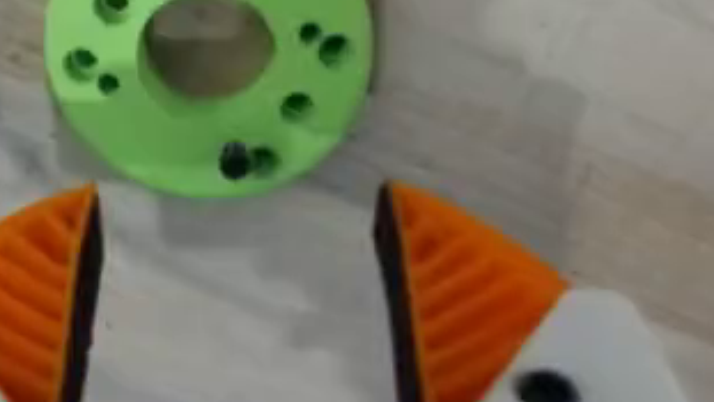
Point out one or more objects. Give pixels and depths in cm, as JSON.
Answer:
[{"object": "green disc", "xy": [210, 35], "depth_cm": 23.7}]

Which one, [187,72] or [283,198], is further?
[283,198]

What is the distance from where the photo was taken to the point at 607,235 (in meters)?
0.29

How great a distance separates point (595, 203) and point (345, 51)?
0.10 m

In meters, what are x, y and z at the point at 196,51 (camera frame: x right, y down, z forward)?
(-0.047, -0.043, 0.239)

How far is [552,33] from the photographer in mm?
255

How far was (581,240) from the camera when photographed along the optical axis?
0.29 m

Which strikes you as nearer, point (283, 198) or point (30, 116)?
point (30, 116)

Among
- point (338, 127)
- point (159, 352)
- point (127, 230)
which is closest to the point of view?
point (338, 127)

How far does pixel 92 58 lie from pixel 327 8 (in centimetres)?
6.8

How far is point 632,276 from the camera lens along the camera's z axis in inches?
11.84

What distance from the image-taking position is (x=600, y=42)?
10.19 inches

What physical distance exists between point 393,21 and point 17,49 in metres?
0.11

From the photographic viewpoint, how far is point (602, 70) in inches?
10.35

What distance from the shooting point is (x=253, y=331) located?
29.5 centimetres

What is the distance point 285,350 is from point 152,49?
121 mm

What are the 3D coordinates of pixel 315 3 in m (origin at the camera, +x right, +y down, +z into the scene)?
(-0.011, -0.052, 0.222)

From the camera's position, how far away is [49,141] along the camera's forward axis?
0.824ft
